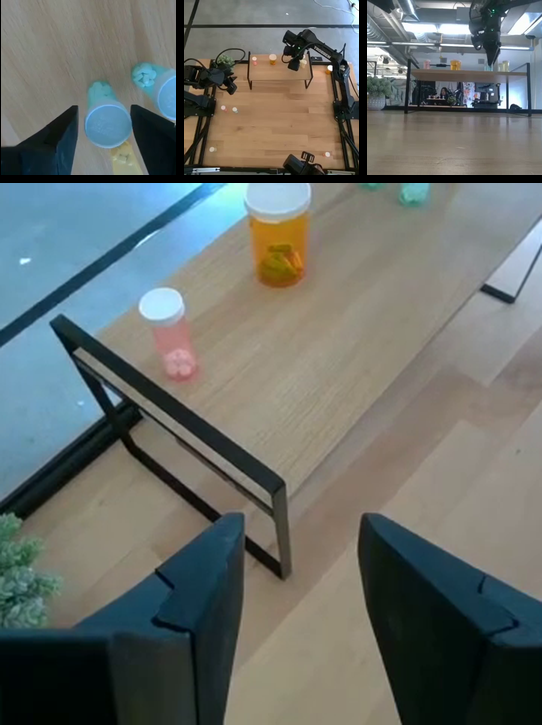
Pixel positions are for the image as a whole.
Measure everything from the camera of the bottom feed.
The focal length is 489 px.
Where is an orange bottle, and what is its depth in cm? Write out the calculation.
Pixel: (281, 237)
Endpoints: (250, 235), (306, 235)
Size in the image = 306 - 250 = 56 px
Physical size ≈ 3.8 cm
Depth = focal length · physical size / size in the image = 489 · 3.8 / 56 = 33.2 cm
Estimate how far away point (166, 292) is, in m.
0.291
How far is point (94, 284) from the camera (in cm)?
168.7
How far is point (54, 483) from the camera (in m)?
0.457
